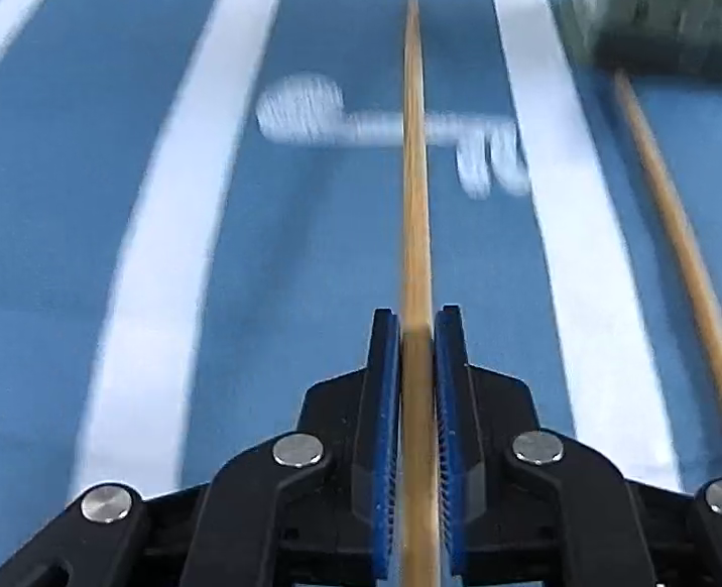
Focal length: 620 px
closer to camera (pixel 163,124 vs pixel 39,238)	pixel 39,238
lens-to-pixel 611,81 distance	0.239 m
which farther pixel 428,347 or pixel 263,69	pixel 263,69
